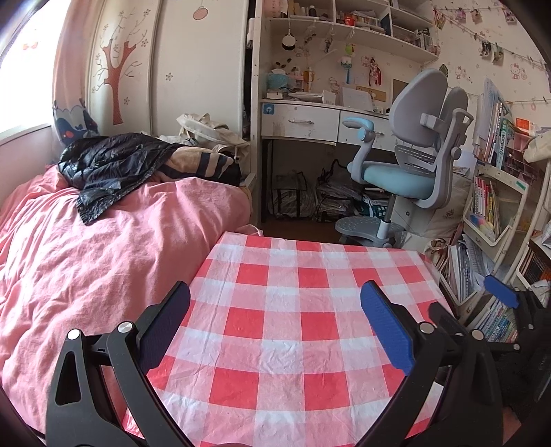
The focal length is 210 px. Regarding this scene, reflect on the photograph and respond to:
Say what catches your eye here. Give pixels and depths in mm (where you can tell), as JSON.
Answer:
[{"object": "red-and-white checked cloth", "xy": [303, 309], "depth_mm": 319}, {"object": "black jacket", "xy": [110, 165], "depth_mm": 558}, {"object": "white desk", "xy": [299, 120], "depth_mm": 1007}, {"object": "pink cover", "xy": [86, 258]}]

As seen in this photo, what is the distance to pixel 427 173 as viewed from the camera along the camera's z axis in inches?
24.34

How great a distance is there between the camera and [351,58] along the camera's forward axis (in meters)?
1.105

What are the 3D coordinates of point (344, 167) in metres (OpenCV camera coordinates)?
(0.547, -0.432, 1.550)

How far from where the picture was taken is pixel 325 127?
3.318ft

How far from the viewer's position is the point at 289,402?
7.22 inches

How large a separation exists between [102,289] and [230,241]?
0.295 meters

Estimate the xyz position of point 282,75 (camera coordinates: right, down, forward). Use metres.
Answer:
(0.052, -0.919, 1.081)

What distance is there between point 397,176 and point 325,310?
578 mm

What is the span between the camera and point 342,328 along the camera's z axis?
0.284m

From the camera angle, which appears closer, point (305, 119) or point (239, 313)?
point (239, 313)

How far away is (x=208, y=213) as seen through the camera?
0.517 m

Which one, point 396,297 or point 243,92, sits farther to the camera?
point 243,92

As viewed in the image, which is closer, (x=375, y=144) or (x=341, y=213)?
(x=375, y=144)

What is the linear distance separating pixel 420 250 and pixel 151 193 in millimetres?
1131

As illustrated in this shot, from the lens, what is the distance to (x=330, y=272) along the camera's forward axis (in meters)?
0.399

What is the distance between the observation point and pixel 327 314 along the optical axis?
0.309m

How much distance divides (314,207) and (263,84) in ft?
2.839
